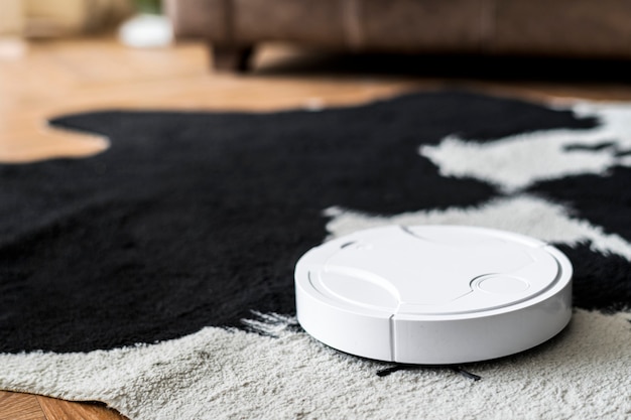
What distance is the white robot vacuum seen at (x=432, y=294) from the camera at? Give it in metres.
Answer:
1.446
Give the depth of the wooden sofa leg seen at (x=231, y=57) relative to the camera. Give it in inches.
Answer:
102.8
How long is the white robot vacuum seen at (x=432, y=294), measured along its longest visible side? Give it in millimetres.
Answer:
295
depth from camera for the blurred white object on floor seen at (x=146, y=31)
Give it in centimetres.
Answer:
313.9
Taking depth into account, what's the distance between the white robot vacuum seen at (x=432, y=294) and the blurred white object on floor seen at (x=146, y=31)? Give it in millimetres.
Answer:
1841
